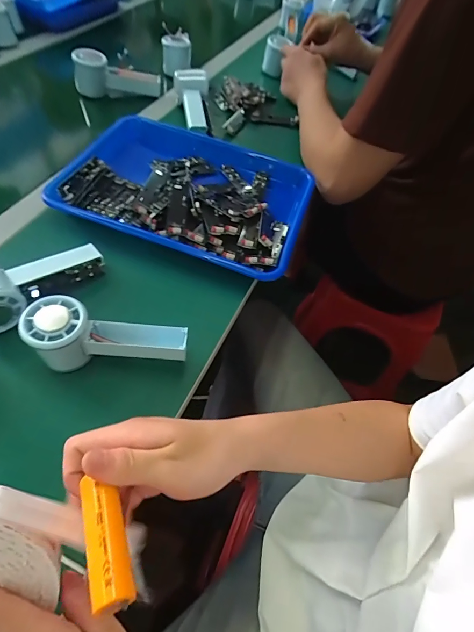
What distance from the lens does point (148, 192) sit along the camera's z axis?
0.49m

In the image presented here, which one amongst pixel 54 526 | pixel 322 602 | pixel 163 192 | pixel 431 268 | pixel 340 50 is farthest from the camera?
pixel 431 268

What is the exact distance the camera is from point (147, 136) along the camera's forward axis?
595mm

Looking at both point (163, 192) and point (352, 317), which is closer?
point (163, 192)

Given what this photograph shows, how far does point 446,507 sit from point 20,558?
12.50 inches

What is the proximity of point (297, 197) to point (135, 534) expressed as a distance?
511 mm

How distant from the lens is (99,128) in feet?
2.41

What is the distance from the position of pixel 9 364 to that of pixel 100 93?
0.56m

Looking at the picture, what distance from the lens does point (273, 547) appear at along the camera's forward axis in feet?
1.34

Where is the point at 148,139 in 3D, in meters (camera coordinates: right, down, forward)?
(-0.151, -0.301, 0.600)

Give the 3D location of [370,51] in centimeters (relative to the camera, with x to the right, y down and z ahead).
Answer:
(24.9, -49.3, 65.8)

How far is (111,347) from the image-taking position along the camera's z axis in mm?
345

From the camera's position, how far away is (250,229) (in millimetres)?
478

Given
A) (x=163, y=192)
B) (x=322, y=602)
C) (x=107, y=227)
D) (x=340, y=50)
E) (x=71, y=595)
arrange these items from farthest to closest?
(x=340, y=50), (x=163, y=192), (x=107, y=227), (x=322, y=602), (x=71, y=595)

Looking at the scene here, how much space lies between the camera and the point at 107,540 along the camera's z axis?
0.636 feet

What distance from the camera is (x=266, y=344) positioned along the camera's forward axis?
65.5 cm

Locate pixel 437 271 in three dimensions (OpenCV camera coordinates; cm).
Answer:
(58.3, -13.1, 102.6)

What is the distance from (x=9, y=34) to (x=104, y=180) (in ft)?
1.65

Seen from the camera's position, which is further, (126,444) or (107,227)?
(107,227)

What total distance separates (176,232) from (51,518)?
0.33m

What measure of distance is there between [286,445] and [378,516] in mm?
187

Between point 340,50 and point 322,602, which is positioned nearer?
point 322,602

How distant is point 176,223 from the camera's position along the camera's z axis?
444 mm
